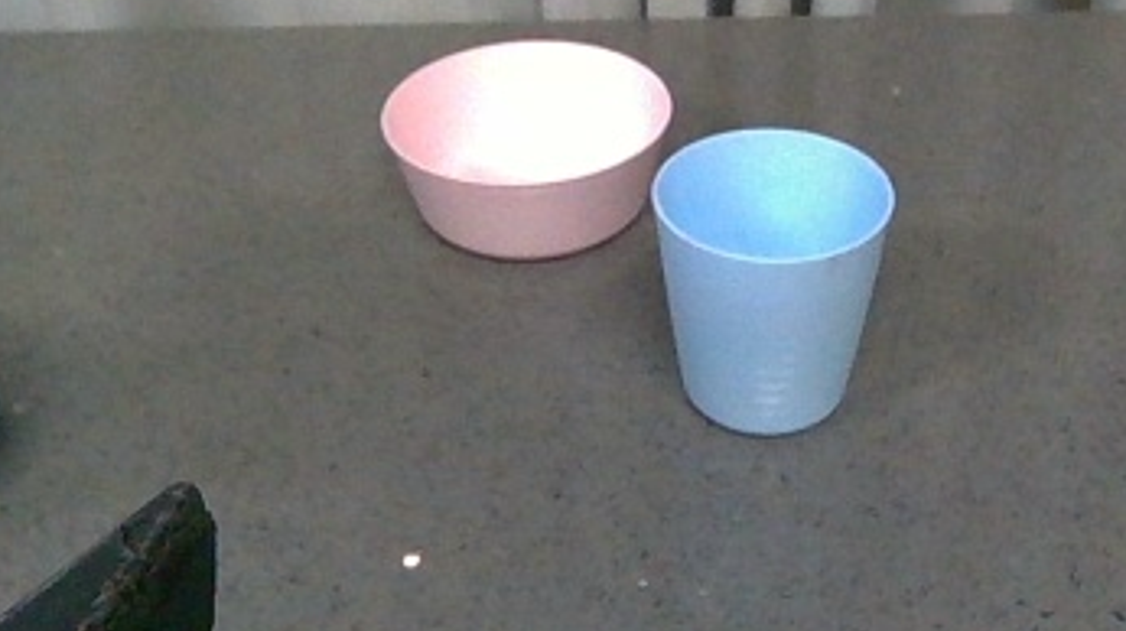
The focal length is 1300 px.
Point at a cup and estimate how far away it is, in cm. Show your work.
Location: (772, 216)
Edges: (772, 131), (772, 434)
Apparent span = 434 − 131 = 303 px
Physical span ≈ 10.3 cm
Depth = focal length × physical span ÷ apparent span = 1300 × 10.3 ÷ 303 = 44.2 cm
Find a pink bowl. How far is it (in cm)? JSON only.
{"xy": [525, 141], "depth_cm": 59.6}
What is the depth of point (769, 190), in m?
0.45
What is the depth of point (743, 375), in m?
0.42
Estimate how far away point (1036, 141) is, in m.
0.60
